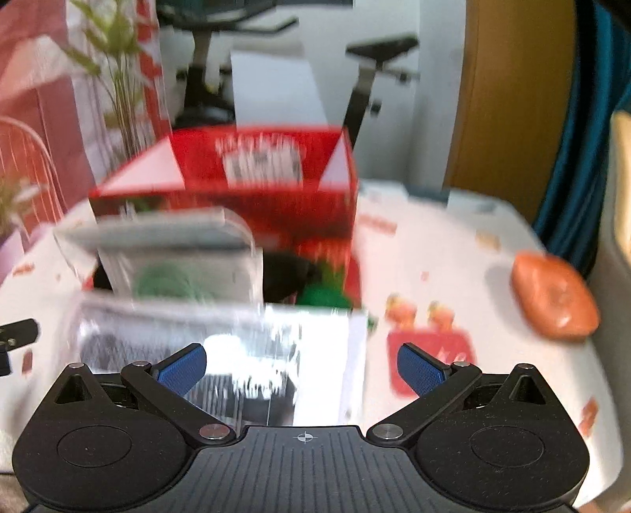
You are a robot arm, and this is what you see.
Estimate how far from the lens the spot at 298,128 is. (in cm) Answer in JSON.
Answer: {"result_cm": 42.4}
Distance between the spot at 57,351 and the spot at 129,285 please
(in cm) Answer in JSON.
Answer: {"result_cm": 17.0}
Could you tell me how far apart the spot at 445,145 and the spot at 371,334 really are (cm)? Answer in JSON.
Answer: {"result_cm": 70.2}
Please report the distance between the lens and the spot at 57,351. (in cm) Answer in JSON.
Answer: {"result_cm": 26.1}
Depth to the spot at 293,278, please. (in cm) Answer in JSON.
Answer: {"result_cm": 25.7}
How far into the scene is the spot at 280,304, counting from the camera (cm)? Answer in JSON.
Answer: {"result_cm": 25.9}
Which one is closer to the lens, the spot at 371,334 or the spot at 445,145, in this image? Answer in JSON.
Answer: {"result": "spot at 371,334"}
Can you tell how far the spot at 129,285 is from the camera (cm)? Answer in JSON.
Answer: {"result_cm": 23.3}
